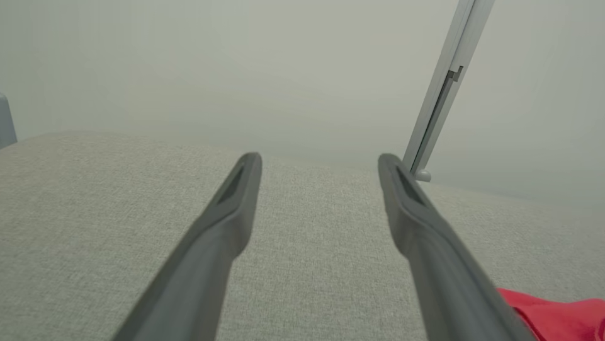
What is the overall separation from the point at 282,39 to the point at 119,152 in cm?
39.1

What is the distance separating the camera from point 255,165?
9.7 cm

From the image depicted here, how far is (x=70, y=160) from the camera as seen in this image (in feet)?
1.221

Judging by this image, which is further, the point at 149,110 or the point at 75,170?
the point at 149,110

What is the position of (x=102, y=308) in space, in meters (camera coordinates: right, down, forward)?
(-0.132, 0.091, 0.220)

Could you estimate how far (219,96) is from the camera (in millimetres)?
714

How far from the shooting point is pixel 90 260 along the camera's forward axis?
9.89 inches

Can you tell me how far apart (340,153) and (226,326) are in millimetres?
573

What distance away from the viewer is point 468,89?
25.40 inches

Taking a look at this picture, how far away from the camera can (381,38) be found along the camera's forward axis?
0.611m

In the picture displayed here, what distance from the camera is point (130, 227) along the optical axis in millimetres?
286

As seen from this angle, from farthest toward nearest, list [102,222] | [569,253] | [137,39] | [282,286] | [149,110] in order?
[149,110] → [137,39] → [569,253] → [102,222] → [282,286]

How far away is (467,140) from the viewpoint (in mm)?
708

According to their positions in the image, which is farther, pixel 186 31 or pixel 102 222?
pixel 186 31

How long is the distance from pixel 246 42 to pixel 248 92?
11.0 cm

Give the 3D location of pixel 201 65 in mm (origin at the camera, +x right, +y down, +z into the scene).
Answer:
(-222, -233, 682)

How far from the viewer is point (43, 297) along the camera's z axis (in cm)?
22.1

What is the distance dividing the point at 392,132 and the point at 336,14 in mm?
294

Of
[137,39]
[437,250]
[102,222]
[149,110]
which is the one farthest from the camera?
[149,110]

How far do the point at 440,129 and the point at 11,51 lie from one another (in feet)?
3.346

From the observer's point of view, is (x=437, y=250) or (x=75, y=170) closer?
(x=437, y=250)

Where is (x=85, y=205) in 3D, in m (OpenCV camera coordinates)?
(-0.201, 0.032, 0.304)

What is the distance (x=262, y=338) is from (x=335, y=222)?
0.140 metres
